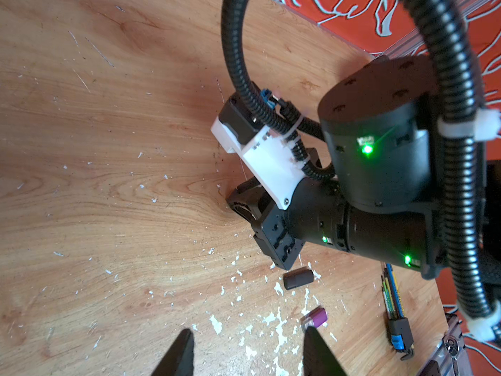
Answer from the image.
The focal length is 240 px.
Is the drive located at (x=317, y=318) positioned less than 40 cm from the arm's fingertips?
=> Yes
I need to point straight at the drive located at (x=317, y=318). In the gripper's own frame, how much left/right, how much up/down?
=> 9.7 cm to the right, 19.9 cm down
